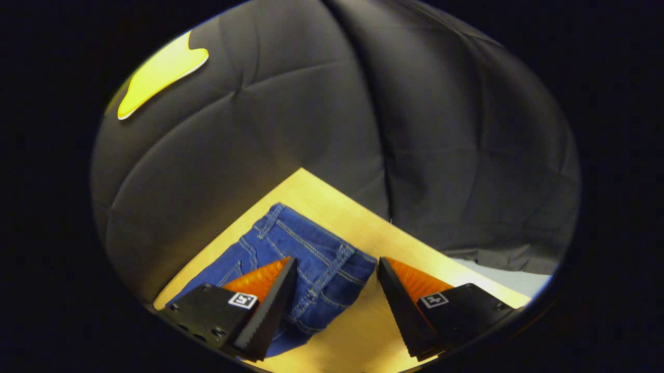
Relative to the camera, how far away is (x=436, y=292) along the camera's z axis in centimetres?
6.6

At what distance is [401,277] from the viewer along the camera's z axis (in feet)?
0.315

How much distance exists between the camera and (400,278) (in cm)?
9.4

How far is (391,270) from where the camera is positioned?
10.9cm

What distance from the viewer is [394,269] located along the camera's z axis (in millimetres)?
110

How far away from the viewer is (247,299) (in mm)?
60

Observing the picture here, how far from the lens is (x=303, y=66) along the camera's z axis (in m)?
0.215

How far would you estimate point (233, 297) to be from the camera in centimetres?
5.7
